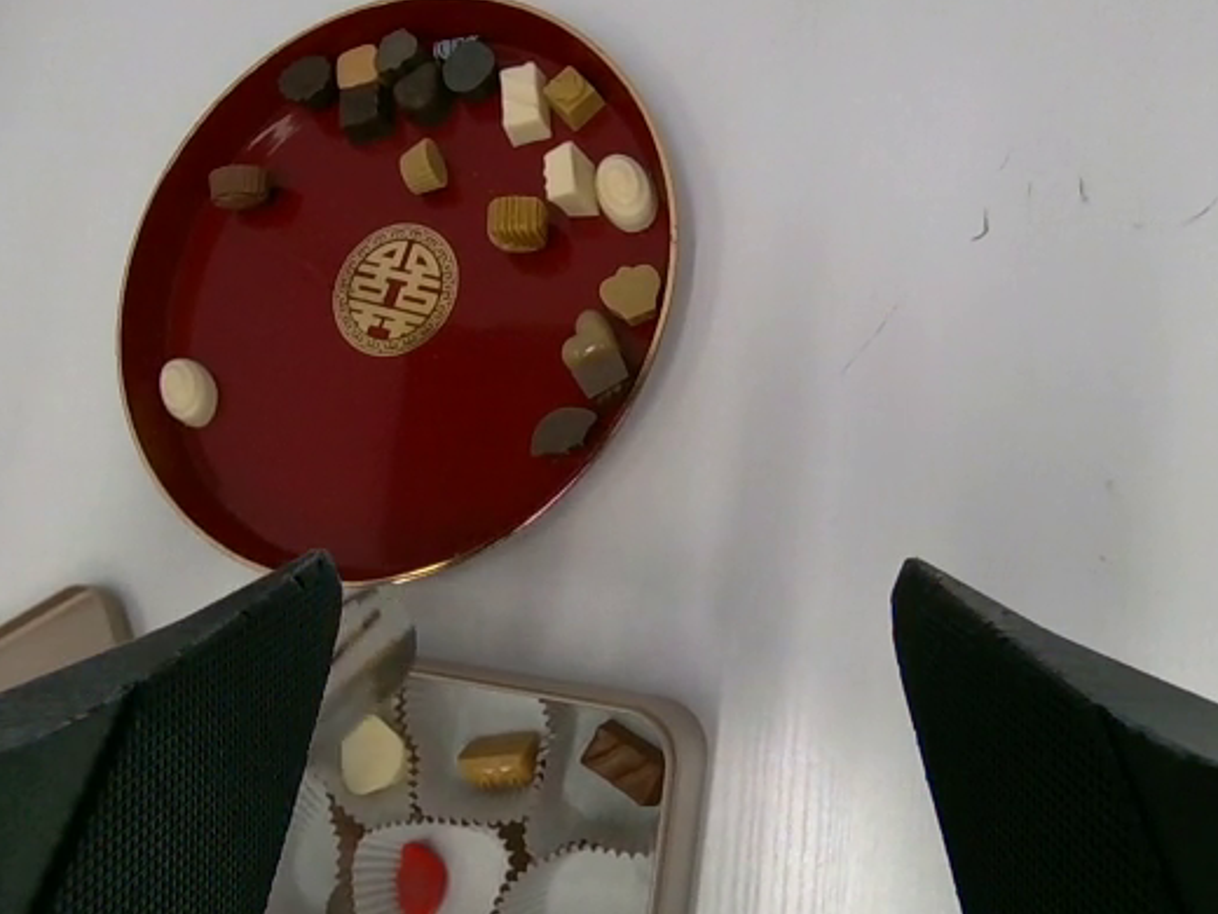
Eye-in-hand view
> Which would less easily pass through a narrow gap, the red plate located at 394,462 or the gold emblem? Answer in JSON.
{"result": "the red plate"}
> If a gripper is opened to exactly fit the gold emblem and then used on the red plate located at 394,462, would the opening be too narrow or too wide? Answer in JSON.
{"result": "too narrow"}
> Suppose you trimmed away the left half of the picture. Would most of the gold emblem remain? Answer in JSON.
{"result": "no"}
